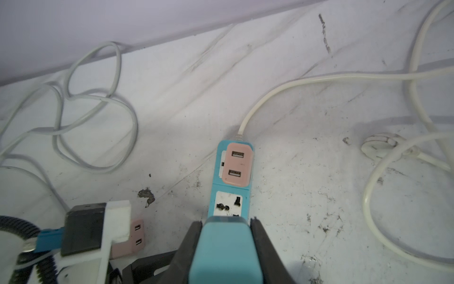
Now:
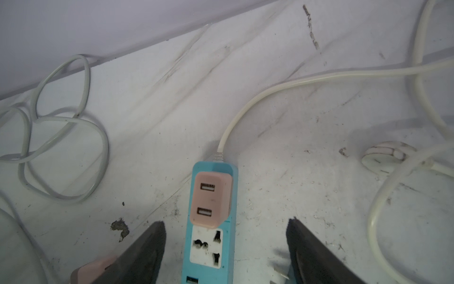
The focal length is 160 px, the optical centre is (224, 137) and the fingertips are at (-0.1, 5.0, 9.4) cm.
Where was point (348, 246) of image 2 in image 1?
[345, 217]
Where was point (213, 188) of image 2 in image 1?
[242, 155]
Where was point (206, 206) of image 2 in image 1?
[236, 169]
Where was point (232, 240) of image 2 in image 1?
[248, 207]
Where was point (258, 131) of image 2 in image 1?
[273, 119]
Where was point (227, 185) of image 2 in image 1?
[252, 156]
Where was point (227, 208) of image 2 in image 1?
[249, 176]
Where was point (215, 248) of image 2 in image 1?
[235, 211]
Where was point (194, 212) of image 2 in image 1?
[226, 173]
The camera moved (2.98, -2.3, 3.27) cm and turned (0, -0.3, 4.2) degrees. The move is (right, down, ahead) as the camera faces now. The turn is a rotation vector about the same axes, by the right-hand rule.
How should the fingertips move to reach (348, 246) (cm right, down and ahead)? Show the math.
Match in image 1: (345, 217)
Lens distortion: small
Corrected for the turn = (345, 217) rotated by (0, 0.3, -4.2) degrees = (352, 208)
Shift in y = 208 - 246 = -38 px
Pixels from centre = 208 - 137 = 71 px
Depth = (focal length * move down - pixels from centre * move ahead) / shift = (160 * (-2.3) - 71 * 3.27) / (-38) = (-368 - 232.17) / (-38) = -600.17 / (-38) = 15.8 cm
Right of the camera ≈ 12.3 cm
Down from the camera ≈ 10.1 cm
Offset = (right, down, depth) - fingertips = (12.3, 10.1, 15.8) - (-0.1, 5.0, 9.4) = (12.4, 5.1, 6.4) cm
Would closing now pinch that exact spot? no
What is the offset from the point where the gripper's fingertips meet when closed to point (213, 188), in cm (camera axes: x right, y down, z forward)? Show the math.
Match in image 1: (242, 155)
Lens distortion: small
Corrected for the turn = (242, 155) rotated by (0, 0.3, -4.2) degrees = (244, 154)
Shift in y = 154 - 188 = -34 px
Pixels from centre = 154 - 137 = 17 px
Depth = (focal length * move down - pixels from centre * move ahead) / shift = (160 * (-2.3) - 17 * 3.27) / (-34) = (-368 - 55.59) / (-34) = -423.59 / (-34) = 12.5 cm
Right of the camera ≈ -0.8 cm
Down from the camera ≈ 3.7 cm
Offset = (right, down, depth) - fingertips = (-0.8, 3.7, 12.5) - (-0.1, 5.0, 9.4) = (-0.7, -1.3, 3.1) cm
Would closing now pinch that exact spot? no
